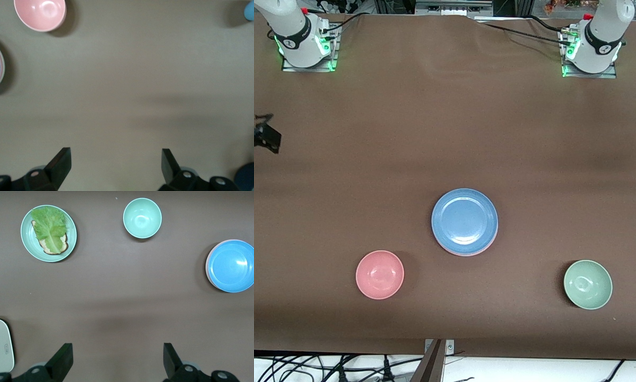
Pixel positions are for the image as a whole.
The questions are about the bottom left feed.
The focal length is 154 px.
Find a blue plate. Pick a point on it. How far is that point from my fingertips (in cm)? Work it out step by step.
Where the fingertips would meet: pixel (118, 346), depth ≈ 16.4 cm
Blue plate: pixel (232, 266), depth ≈ 60.3 cm
Forward = object depth - fingertip depth = 60.3 - 16.4 = 43.9 cm
Right of the fingertips ≈ 42.4 cm
Down from the fingertips ≈ -15.0 cm
Distance = √(forward² + right² + down²) = √(43.9² + 42.4² + (-15.0)²) = 62.8 cm
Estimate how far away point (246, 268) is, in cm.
60.1
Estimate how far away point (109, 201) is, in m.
0.568
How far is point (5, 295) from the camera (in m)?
0.604
